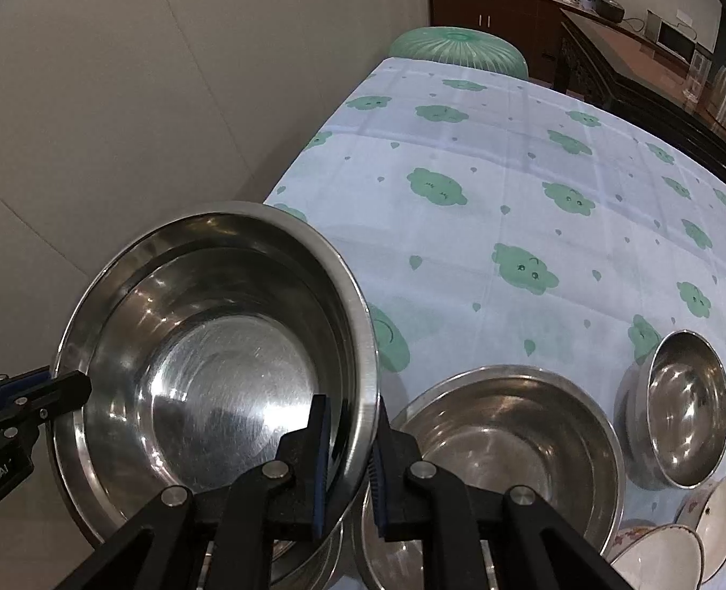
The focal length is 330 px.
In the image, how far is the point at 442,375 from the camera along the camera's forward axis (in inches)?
9.61

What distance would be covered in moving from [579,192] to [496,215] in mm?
130

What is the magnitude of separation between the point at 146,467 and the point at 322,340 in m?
0.13

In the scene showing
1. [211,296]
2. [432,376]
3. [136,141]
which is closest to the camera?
[211,296]

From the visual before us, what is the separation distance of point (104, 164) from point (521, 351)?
0.57 m

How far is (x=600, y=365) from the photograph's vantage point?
227 mm

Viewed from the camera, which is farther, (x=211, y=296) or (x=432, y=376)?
(x=432, y=376)

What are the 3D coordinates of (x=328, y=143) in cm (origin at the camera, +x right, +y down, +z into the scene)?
(-4.2, -19.5, 39.2)

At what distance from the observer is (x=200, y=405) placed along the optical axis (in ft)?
0.52

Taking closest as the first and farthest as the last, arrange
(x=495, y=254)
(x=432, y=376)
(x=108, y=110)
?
(x=432, y=376)
(x=495, y=254)
(x=108, y=110)

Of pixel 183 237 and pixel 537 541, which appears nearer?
pixel 537 541

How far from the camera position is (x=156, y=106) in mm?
396

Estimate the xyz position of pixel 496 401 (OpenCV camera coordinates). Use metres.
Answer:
(0.088, 0.068, 0.195)

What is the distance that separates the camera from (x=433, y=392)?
181mm

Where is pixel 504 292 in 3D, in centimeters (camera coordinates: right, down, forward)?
(12.3, -0.4, 26.9)

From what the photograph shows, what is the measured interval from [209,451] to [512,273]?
0.27 m

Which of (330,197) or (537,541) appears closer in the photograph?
(537,541)

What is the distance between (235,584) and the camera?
0.04m

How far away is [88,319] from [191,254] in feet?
0.24

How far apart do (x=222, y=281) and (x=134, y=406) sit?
9.6 cm

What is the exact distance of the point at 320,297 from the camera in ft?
0.46

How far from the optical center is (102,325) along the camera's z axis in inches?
5.72

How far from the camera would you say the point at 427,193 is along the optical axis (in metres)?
0.33
